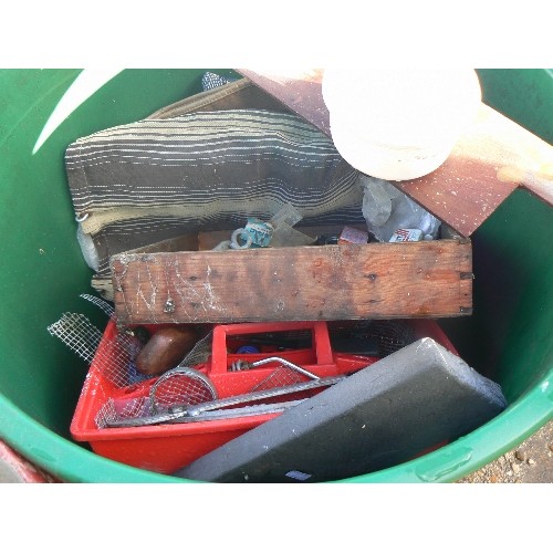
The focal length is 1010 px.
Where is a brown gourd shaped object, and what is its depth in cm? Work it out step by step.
Location: (166, 350)
Edges: (137, 369), (194, 329)
Apparent size = √((194 − 137)² + (369 − 329)²) = 70 px
True size ≈ 7.6 cm
Depth = focal length × true size / apparent size = 1010 × 7.6 / 70 = 109.7 cm
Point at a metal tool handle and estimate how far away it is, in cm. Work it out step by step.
Location: (220, 404)
Edges: (107, 426), (344, 377)
Apparent size = √((344 − 107)² + (426 − 377)²) = 242 px
True size ≈ 24.2 cm
Depth = focal length × true size / apparent size = 1010 × 24.2 / 242 = 101.0 cm
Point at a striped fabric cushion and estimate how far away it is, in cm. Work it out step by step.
Location: (205, 177)
Edges: (70, 188), (353, 168)
Apparent size = √((353 − 70)² + (188 − 168)²) = 284 px
True size ≈ 32.0 cm
Depth = focal length × true size / apparent size = 1010 × 32.0 / 284 = 113.8 cm
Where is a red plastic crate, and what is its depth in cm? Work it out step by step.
Location: (223, 379)
Edges: (74, 436), (436, 323)
Apparent size = √((436 − 74)² + (436 − 323)²) = 379 px
True size ≈ 38.4 cm
Depth = focal length × true size / apparent size = 1010 × 38.4 / 379 = 102.3 cm
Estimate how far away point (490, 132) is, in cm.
105.7
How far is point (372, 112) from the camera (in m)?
0.94
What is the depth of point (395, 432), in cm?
95.2
